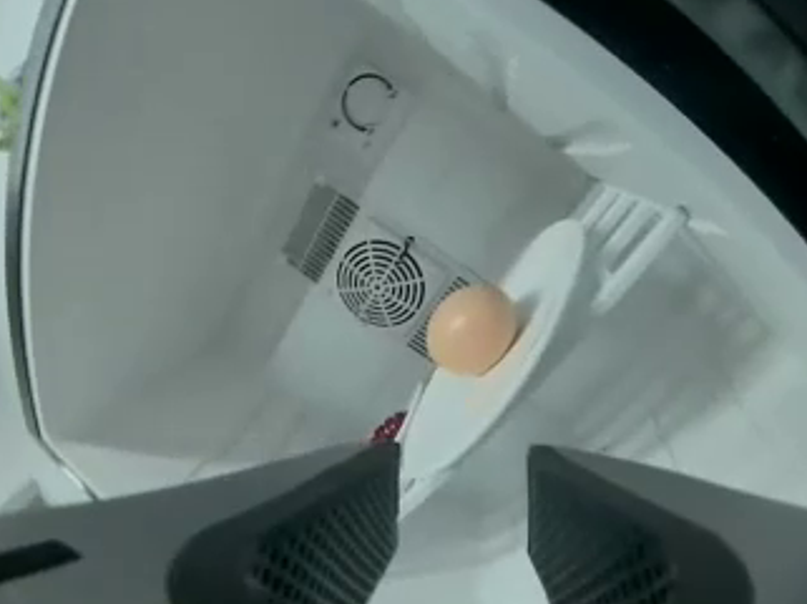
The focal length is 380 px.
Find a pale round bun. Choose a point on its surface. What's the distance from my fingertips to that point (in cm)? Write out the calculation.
Where the fingertips would meet: at (438, 444), depth: about 10.7 cm
Pale round bun: at (471, 325), depth: about 17.2 cm
Ahead = object depth - fingertip depth = 17.2 - 10.7 = 6.5 cm
Right of the fingertips: about 1.1 cm
Down from the fingertips: about -2.6 cm
Total distance = sqrt(ahead^2 + right^2 + down^2) = sqrt(6.5^2 + 1.1^2 + (-2.6)^2) = 7.1 cm
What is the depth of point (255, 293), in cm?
35.8
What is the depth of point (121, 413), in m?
0.243
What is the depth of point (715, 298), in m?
0.287
